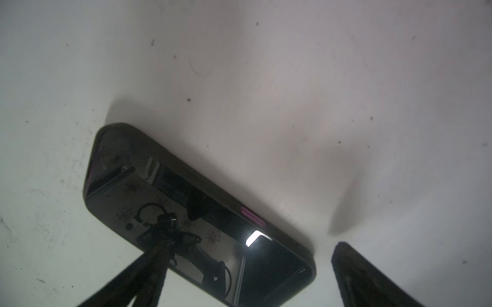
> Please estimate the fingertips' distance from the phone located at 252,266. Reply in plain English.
The phone located at 252,266 is 2.9 centimetres away.
